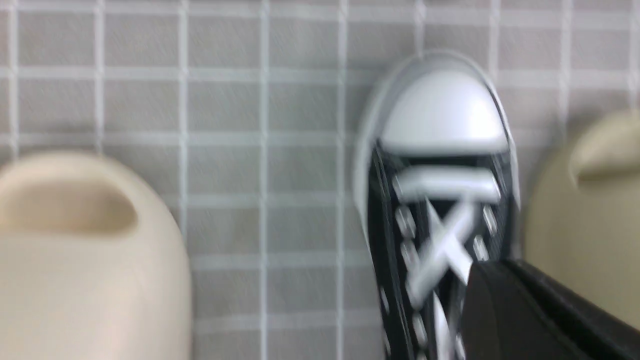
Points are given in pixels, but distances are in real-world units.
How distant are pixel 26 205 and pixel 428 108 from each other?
21.5 cm

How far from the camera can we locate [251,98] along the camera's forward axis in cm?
27.1

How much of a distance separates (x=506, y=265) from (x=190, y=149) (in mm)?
204

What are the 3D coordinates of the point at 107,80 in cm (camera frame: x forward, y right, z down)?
(26.3, -12.4, -6.1)

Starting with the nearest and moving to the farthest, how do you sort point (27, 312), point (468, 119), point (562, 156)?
1. point (27, 312)
2. point (468, 119)
3. point (562, 156)

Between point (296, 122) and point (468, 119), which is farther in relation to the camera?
point (296, 122)

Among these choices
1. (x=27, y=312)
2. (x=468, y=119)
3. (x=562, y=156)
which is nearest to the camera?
(x=27, y=312)

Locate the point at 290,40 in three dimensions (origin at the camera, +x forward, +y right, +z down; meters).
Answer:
(0.272, -0.019, -0.087)

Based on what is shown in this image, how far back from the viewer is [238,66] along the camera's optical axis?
10.61 inches

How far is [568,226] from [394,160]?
0.379 ft

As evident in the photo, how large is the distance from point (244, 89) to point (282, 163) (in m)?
0.050

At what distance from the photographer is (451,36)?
28.2 cm

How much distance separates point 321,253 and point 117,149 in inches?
5.32

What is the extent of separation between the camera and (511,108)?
288mm

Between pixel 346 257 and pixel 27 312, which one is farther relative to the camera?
pixel 346 257

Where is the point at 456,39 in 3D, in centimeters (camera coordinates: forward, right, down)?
(28.2, 8.3, -9.1)

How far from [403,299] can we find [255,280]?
0.098 meters

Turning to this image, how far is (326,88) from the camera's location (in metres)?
0.275

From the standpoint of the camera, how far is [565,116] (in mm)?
292

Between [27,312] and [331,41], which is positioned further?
[331,41]

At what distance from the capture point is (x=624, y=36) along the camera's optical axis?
29.4 centimetres

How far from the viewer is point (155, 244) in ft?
0.796

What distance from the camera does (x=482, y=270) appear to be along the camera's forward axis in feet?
0.353
